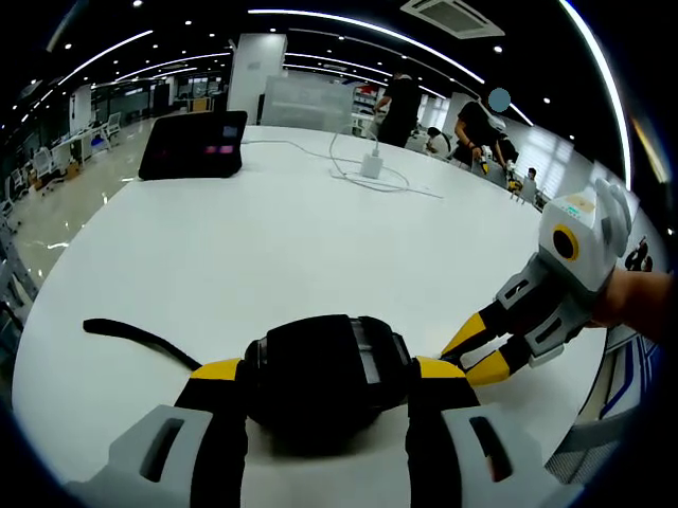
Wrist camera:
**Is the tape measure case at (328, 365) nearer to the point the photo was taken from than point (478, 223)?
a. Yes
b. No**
a. Yes

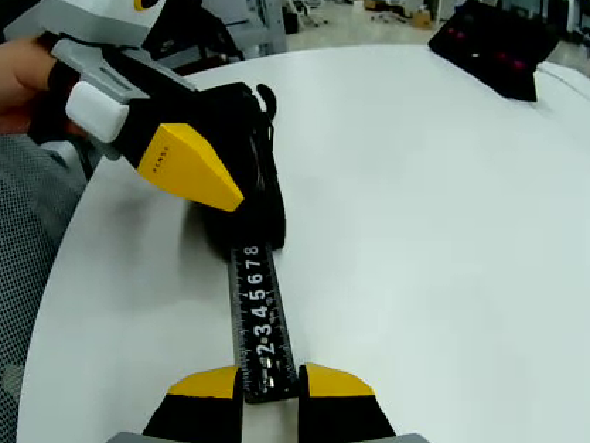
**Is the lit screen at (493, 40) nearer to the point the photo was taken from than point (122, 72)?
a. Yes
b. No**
b. No

